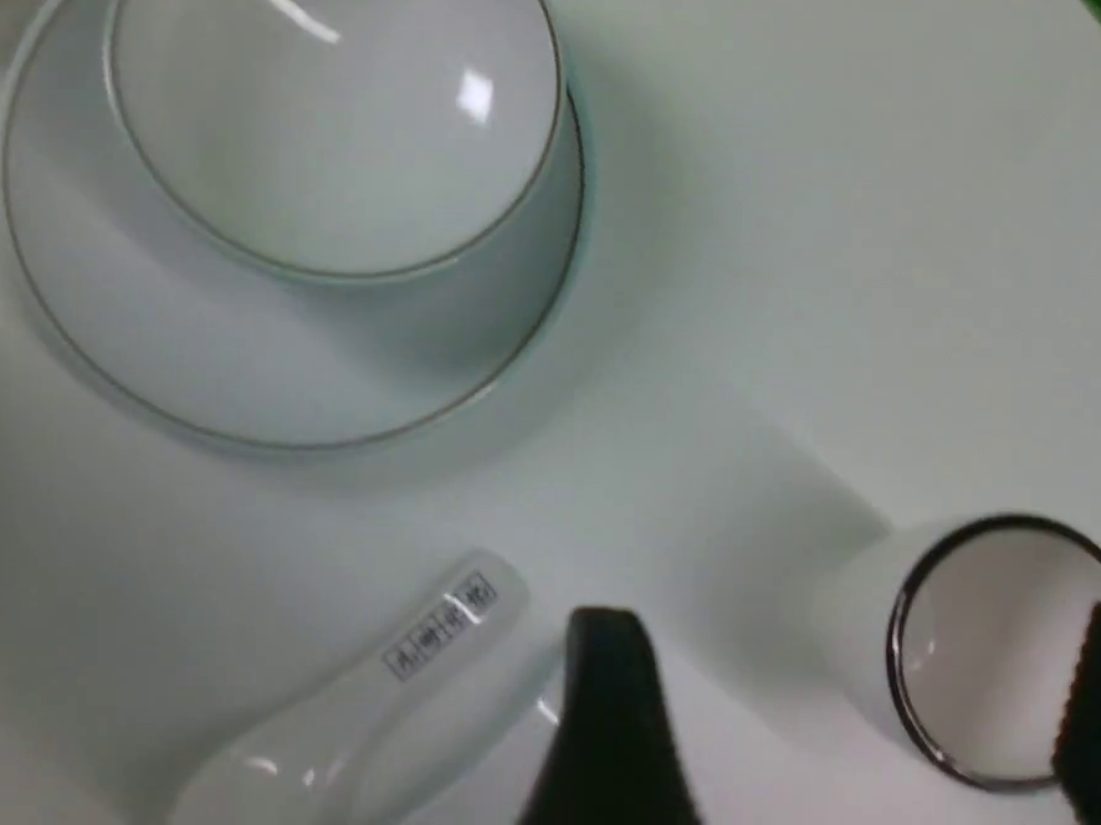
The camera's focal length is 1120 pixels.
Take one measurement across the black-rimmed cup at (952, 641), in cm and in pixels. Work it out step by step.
Real size: about 6.9 cm
Edges: (907, 746), (1007, 514)
Size in the image = sqrt((1007 - 907)^2 + (746 - 514)^2) = 253 px
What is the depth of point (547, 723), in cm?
36.7
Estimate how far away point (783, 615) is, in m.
0.381
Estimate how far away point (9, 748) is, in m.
0.341
